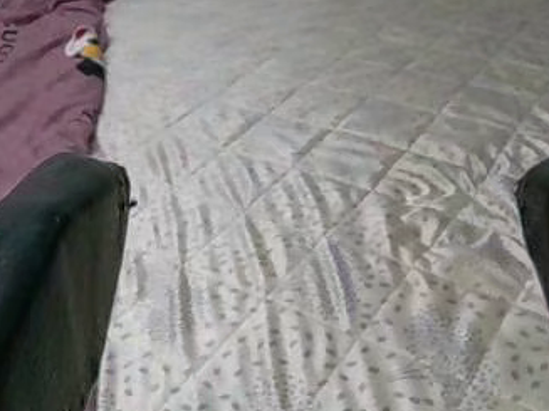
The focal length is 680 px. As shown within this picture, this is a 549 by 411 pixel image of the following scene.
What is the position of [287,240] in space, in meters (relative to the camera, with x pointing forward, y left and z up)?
(0.667, -0.013, -0.033)

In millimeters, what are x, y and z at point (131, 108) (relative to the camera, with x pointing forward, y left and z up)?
(893, 188, 129)

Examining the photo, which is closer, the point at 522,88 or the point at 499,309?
the point at 499,309

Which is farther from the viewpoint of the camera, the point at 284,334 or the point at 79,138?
the point at 79,138

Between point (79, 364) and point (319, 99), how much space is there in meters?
0.814

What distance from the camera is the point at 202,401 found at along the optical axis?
1.738 feet

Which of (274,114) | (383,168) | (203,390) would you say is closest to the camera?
(203,390)

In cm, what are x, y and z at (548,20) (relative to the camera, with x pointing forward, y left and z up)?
(104.6, -42.9, 29.0)

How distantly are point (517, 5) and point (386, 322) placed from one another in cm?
74.3

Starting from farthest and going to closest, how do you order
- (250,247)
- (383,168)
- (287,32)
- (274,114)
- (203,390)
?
(287,32) → (274,114) → (383,168) → (250,247) → (203,390)

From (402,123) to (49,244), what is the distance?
780 mm

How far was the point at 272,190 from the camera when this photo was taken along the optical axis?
731 millimetres

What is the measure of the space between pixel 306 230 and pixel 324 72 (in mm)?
337

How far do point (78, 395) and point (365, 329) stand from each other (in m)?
0.506

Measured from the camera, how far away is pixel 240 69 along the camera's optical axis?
3.162ft

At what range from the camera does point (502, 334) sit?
1.843 ft

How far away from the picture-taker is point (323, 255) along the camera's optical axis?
25.49 inches

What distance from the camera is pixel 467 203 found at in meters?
0.696

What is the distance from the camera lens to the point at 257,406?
52.4 cm

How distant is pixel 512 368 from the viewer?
0.537 meters

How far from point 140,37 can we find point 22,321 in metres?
1.062

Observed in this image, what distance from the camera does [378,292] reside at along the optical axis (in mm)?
607

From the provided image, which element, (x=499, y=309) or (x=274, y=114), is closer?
(x=499, y=309)
